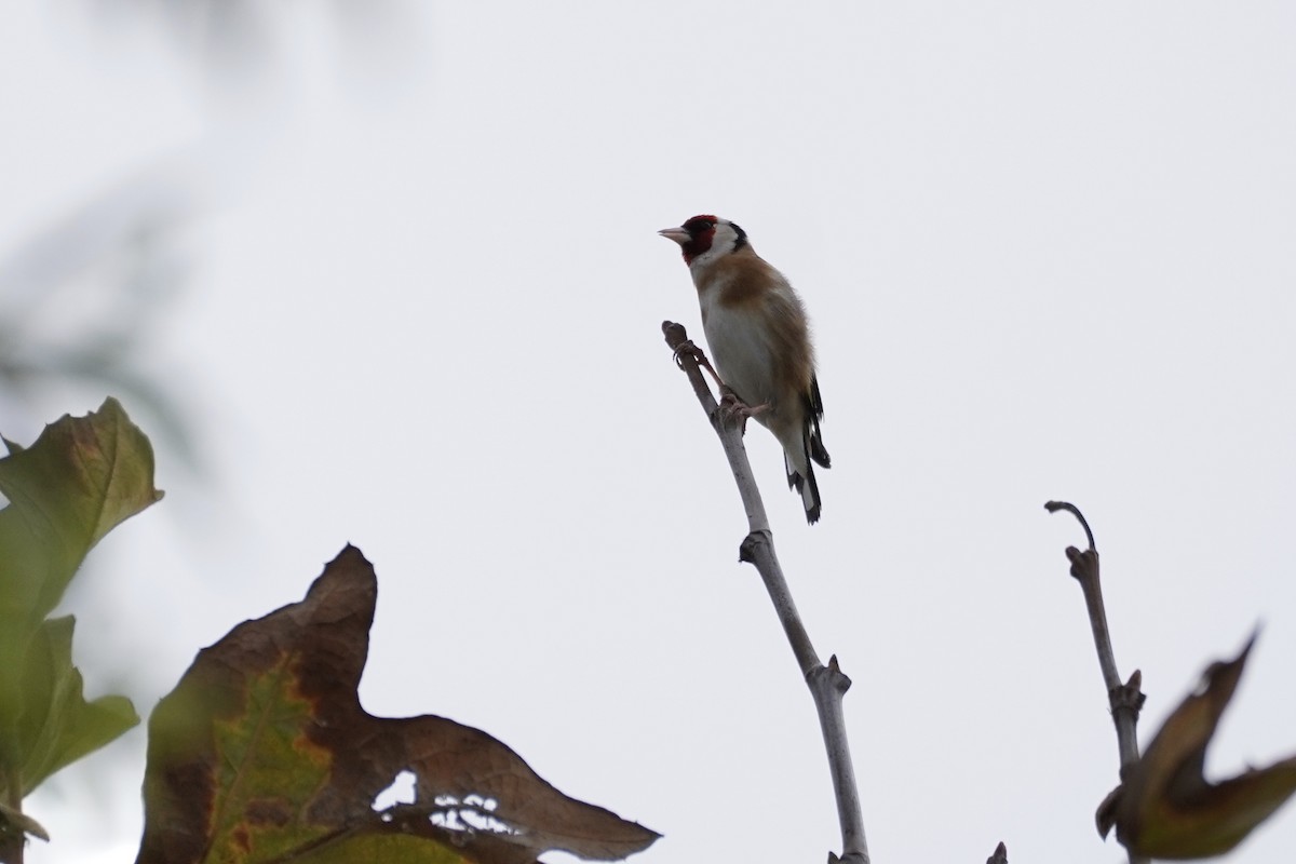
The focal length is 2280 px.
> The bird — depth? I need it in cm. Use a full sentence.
The camera is separated from the bird by 83.2 centimeters.
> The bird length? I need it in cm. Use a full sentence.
Measured along its longest side, the bird is about 12.0 centimeters.
